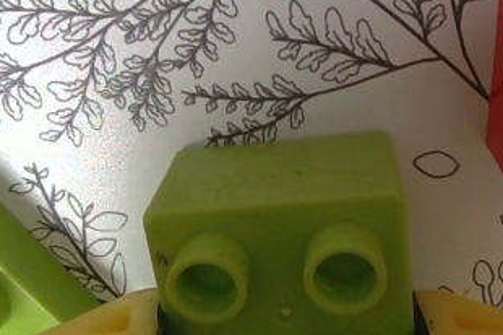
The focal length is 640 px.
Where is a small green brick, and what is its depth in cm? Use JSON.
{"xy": [279, 247], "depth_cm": 7.8}
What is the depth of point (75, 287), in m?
0.101
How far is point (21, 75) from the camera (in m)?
0.093
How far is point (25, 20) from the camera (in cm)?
9.0
